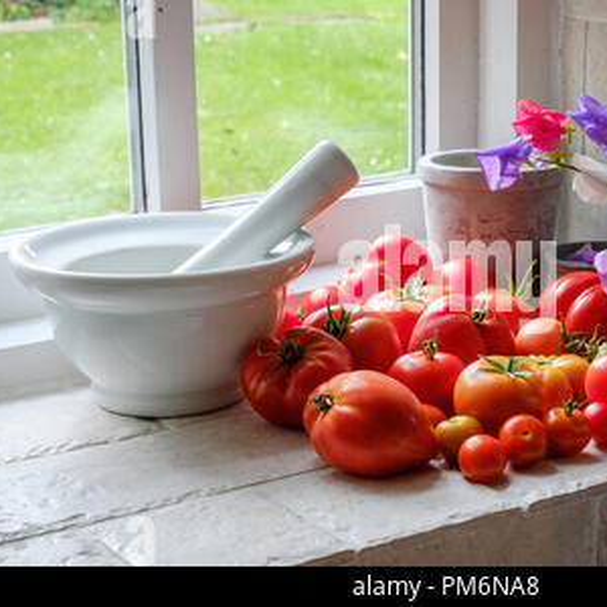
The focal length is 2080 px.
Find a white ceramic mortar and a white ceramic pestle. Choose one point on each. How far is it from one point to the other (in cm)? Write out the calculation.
White ceramic mortar: pixel (156, 306), depth ≈ 139.4 cm
White ceramic pestle: pixel (280, 211), depth ≈ 147.5 cm
Gap across the image ≈ 10.2 cm
Depth gap = 147.5 − 139.4 = 8.1 cm
Straight-line distance = √(gap across the image² + depth gap²) = √(10.2² + 8.1²) = 13.0 cm
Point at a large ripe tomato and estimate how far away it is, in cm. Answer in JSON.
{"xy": [369, 425], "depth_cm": 135.1}
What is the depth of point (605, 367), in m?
1.427
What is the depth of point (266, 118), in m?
1.717
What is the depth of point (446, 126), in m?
1.770
